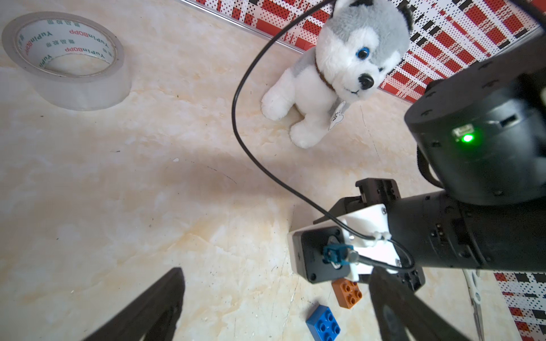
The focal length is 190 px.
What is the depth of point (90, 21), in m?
0.232
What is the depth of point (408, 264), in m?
0.162
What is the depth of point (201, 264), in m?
0.231
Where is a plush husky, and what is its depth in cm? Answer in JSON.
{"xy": [339, 68], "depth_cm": 25.0}
